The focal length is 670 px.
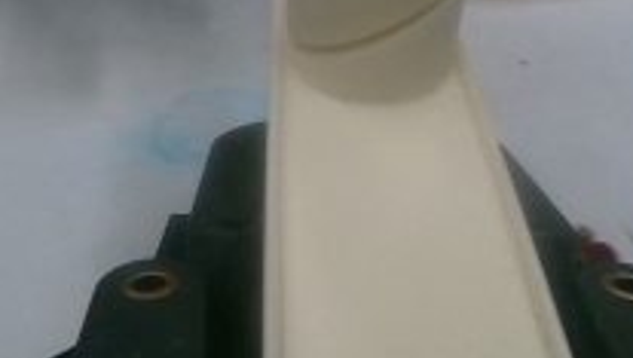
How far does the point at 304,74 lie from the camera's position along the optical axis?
10.6 cm

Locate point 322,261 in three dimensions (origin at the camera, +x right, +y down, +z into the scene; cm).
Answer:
(0.1, 1.0, 8.0)

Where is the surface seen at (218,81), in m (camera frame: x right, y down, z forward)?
(-0.036, -0.036, 0.242)

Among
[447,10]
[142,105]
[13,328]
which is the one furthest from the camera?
[142,105]

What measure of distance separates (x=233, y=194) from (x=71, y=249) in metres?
0.108

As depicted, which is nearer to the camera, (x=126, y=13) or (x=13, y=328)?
(x=13, y=328)

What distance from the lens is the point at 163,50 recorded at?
0.258 m

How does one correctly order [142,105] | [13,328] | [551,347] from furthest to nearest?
1. [142,105]
2. [13,328]
3. [551,347]

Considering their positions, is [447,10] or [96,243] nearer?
[447,10]

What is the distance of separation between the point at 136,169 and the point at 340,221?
0.448ft

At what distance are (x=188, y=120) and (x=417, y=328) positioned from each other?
0.543ft

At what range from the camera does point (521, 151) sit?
8.42 inches

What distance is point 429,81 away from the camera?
0.102m

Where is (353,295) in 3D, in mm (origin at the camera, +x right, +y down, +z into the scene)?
(4, 13, 76)

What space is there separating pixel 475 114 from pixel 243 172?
35 millimetres

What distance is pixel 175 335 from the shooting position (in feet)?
0.215

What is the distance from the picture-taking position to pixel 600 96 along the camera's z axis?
0.776 ft

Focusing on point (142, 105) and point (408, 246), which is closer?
point (408, 246)

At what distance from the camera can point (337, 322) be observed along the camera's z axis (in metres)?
0.074

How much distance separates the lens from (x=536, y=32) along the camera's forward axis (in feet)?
0.880

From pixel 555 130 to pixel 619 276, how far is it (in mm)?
155

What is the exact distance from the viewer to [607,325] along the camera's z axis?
6.9 centimetres

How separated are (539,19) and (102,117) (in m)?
0.179
